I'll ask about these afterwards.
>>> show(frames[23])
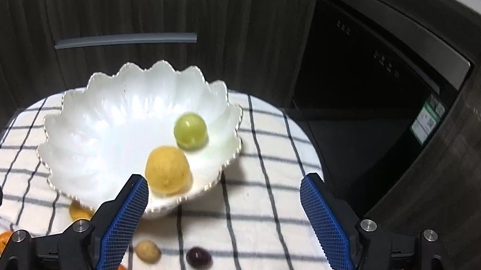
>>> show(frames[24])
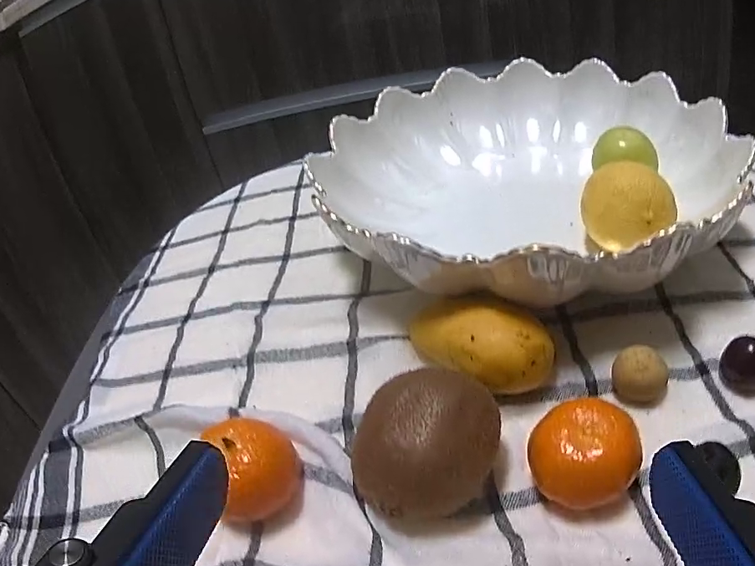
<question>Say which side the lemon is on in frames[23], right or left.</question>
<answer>Left.</answer>
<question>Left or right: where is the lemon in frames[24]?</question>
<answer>Right.</answer>
